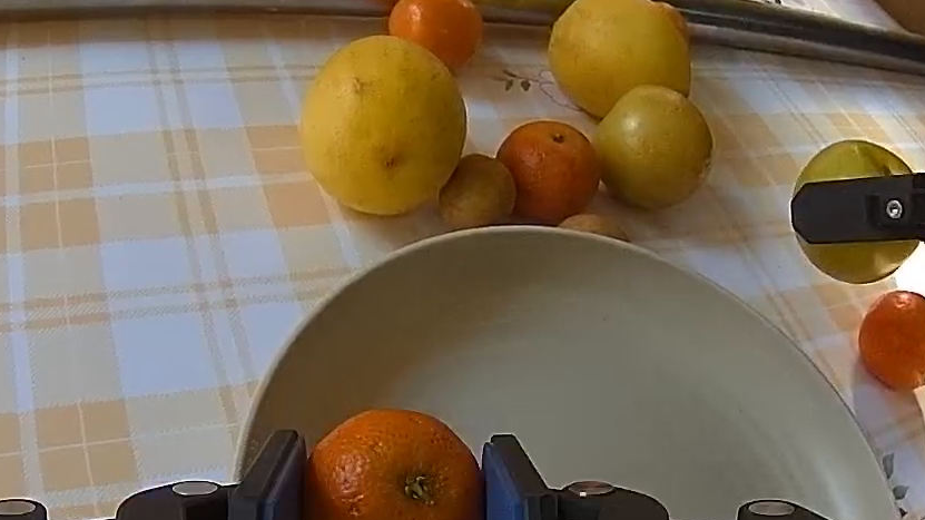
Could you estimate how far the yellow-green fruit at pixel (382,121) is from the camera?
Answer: ~24.4 centimeters.
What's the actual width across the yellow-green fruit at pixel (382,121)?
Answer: ~5.1 centimeters.
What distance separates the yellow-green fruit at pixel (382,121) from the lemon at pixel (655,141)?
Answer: ~11.0 centimeters.
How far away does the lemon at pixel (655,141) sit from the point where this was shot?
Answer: ~29.2 centimeters.
